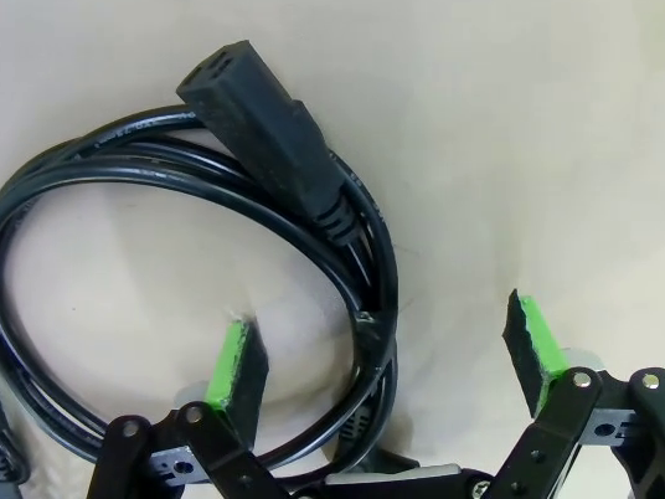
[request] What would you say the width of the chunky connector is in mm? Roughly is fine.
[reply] 20 millimeters.
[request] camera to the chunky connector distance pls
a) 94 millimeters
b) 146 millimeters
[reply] a)
